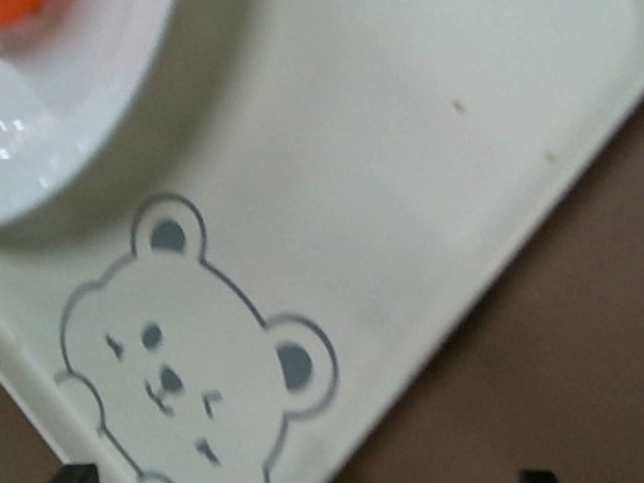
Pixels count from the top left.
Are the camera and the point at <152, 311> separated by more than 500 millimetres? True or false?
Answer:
false
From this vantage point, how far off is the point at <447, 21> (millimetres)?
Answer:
215 millimetres
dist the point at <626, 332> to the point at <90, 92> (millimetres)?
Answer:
207 millimetres
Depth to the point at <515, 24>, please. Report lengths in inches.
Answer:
8 inches
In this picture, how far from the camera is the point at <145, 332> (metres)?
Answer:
0.27 metres
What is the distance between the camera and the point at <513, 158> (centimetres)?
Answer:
21 centimetres
